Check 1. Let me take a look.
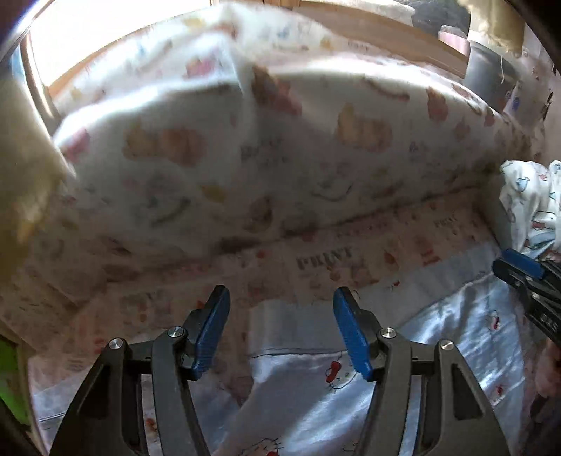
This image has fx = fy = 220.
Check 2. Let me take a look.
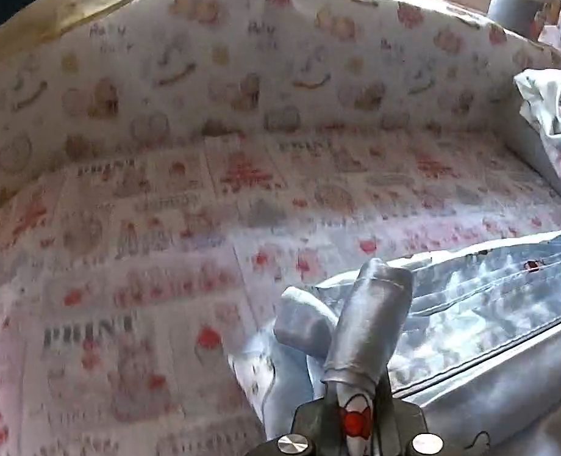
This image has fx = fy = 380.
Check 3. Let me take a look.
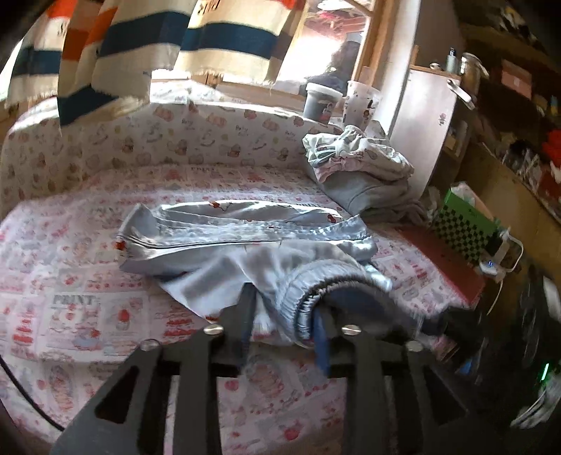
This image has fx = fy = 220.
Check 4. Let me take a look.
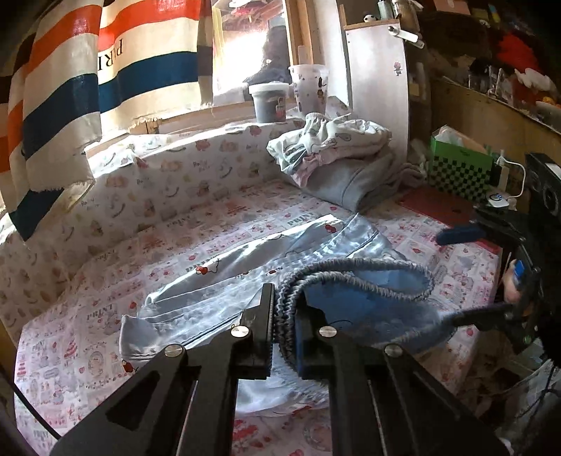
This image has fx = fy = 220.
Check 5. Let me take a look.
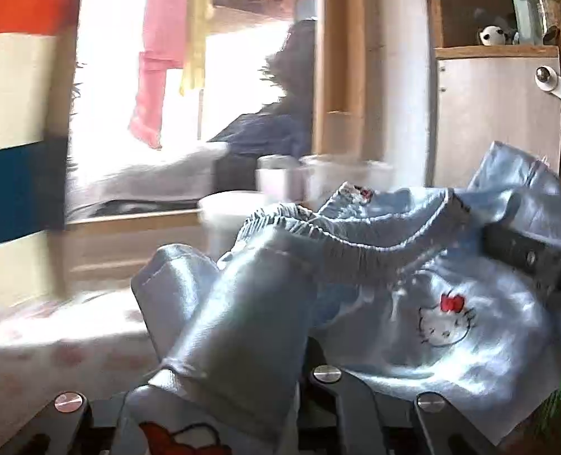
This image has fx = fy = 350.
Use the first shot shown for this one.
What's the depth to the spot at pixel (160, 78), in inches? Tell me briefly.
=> It's about 3.2 in away.
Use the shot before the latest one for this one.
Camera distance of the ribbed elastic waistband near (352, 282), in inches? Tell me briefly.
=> Maybe 4.1 in.
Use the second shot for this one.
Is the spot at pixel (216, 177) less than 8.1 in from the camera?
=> No.
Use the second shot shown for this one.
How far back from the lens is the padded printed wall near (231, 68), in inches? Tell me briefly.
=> That's 11.8 in.
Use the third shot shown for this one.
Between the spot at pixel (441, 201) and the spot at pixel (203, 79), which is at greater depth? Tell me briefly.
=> The spot at pixel (441, 201), I'd say.
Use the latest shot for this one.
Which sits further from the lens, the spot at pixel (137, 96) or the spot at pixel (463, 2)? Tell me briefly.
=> It's the spot at pixel (137, 96).
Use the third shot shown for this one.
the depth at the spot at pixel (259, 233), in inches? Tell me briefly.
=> 9.5 in or so.
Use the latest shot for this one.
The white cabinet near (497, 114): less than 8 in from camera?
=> No.
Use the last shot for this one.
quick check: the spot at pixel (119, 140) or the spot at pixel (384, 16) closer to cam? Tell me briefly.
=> The spot at pixel (384, 16) is closer.
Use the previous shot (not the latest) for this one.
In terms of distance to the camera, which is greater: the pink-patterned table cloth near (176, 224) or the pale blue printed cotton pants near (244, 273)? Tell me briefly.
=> The pink-patterned table cloth sits farther back.
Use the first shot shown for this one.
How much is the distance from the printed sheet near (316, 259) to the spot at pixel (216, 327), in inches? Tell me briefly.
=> Roughly 4.6 in.
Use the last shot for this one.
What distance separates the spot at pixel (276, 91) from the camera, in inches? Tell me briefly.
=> Looks like 31.5 in.
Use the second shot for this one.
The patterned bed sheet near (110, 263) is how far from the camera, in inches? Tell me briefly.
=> That's 8.0 in.
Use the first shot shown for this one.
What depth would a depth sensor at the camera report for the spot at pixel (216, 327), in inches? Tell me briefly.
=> Approximately 3.5 in.
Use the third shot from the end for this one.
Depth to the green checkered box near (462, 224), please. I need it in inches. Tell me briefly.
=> 17.0 in, roughly.
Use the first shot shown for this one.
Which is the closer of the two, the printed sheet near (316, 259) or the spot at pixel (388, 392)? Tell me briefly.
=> the spot at pixel (388, 392)
